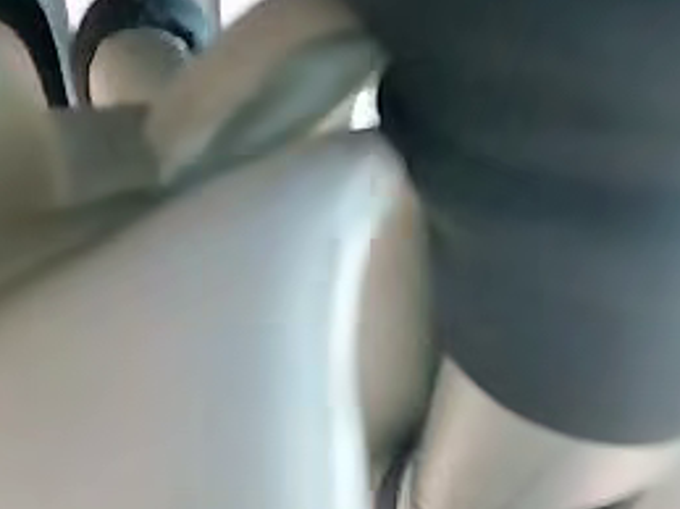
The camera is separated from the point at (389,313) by 7.9cm.
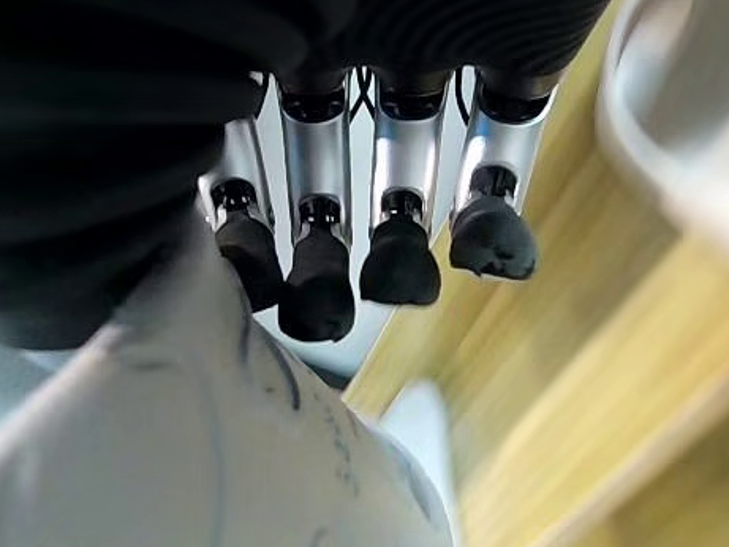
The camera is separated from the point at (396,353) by 49.5cm.
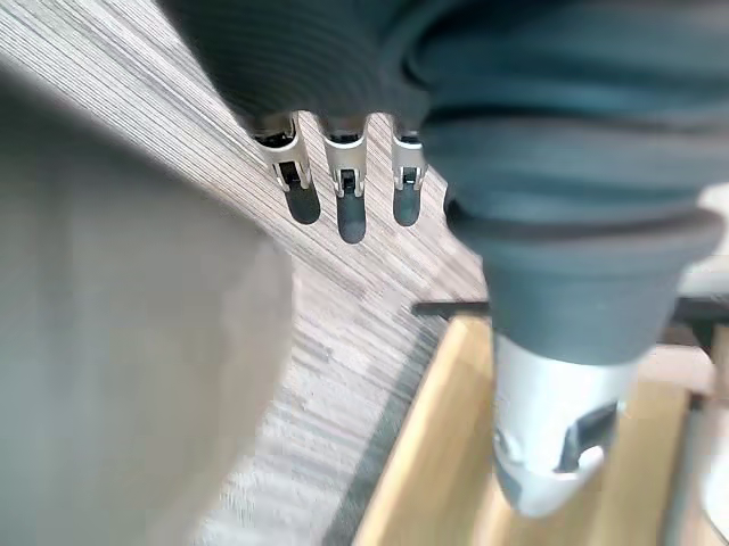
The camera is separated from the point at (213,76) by 7.7cm.
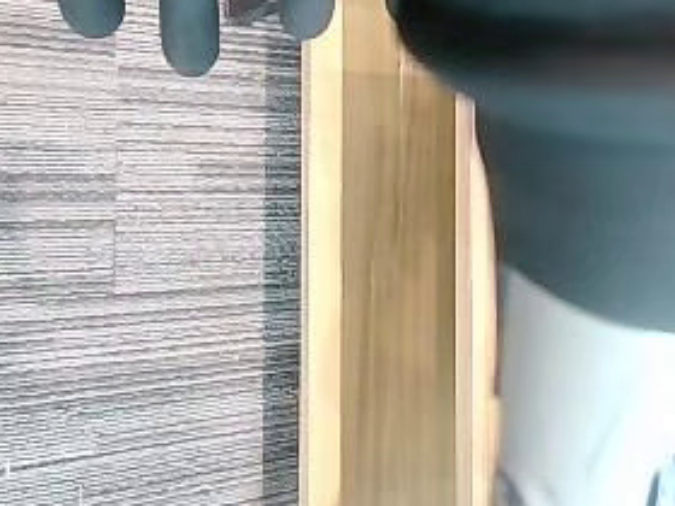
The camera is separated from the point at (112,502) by 57.6cm.
